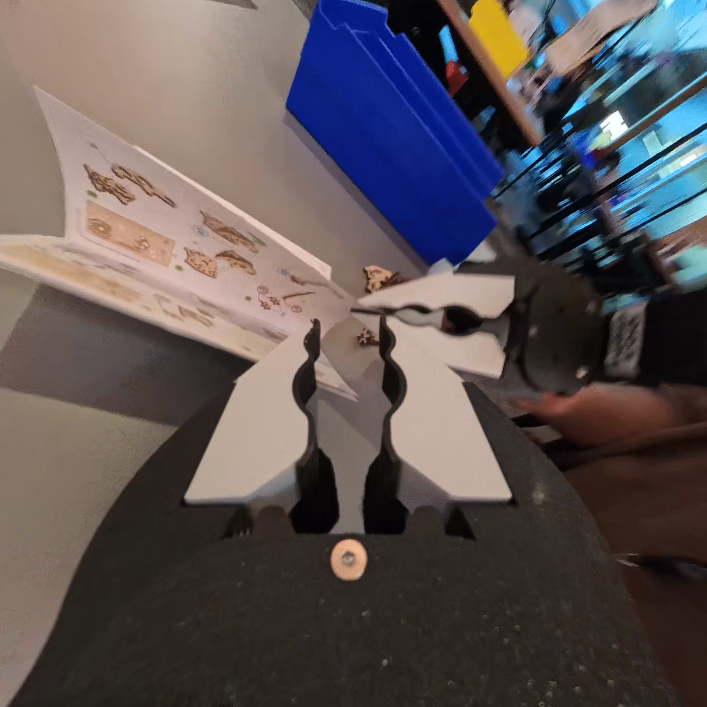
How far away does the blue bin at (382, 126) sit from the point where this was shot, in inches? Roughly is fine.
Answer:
13
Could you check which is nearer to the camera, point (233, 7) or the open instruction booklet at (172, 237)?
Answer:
open instruction booklet at (172, 237)
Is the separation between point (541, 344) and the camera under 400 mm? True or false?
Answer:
true
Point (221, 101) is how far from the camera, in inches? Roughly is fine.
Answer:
11
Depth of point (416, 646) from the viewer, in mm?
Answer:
41
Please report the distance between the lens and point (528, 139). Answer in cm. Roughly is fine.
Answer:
141
